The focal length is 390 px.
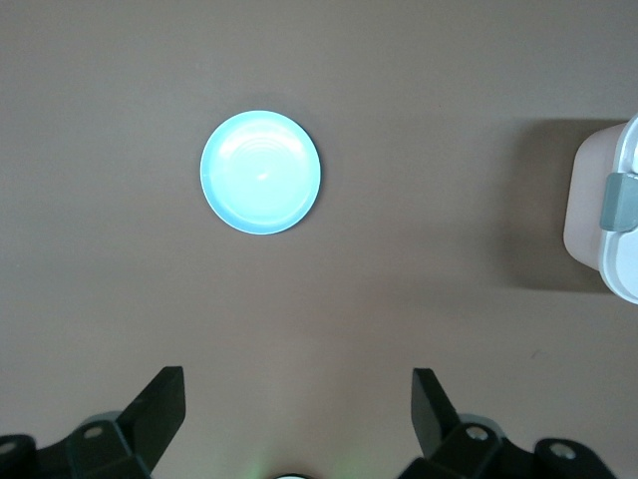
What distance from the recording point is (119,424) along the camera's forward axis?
0.377ft

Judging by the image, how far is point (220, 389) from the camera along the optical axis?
26.52 inches

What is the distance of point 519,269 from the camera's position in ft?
1.971

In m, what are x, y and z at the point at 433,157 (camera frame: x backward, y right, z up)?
(-0.581, 0.167, 0.130)

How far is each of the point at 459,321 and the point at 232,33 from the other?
0.566 meters

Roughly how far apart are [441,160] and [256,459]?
60.6cm

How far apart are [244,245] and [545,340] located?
1.669 feet

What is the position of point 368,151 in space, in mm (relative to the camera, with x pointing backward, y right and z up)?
(-586, 70, 140)

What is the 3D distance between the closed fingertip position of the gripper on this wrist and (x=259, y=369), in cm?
52.9

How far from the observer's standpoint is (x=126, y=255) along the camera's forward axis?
643 mm

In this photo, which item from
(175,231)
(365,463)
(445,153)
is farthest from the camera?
(365,463)

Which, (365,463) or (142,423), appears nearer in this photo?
(142,423)

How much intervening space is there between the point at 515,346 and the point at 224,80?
0.622 metres

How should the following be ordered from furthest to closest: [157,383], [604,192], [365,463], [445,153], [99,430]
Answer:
[365,463] > [445,153] > [604,192] > [157,383] > [99,430]

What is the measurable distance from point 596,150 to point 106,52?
0.713 m

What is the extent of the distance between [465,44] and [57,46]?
2.018ft

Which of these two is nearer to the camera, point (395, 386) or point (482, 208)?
point (482, 208)

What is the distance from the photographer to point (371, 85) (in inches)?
22.39

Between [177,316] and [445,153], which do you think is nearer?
[445,153]

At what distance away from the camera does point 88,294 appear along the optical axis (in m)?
0.660

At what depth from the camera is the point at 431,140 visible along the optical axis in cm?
57.6

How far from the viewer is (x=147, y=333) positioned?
2.182ft

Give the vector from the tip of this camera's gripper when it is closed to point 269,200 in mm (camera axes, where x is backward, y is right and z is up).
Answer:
(-440, -72, 130)

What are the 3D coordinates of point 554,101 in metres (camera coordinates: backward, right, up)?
(-0.555, 0.337, 0.206)

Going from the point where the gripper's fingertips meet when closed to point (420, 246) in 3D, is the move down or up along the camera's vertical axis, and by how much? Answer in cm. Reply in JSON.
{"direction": "up", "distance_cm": 5.7}

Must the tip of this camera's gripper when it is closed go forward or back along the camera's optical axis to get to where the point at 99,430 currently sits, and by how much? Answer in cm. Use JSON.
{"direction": "back", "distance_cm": 5.9}

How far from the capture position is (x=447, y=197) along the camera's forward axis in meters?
0.589
